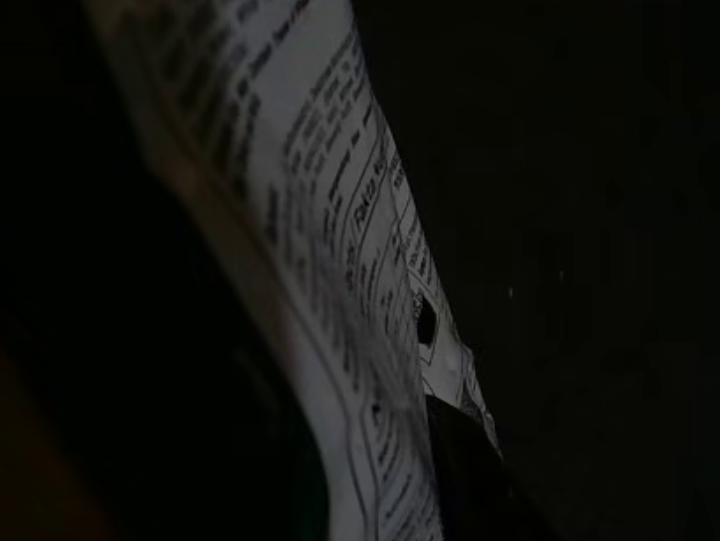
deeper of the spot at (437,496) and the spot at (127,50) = The spot at (437,496).
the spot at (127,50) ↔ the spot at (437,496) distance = 5.1 centimeters.
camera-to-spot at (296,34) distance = 6.2 centimeters.
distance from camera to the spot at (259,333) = 5.6 centimeters.
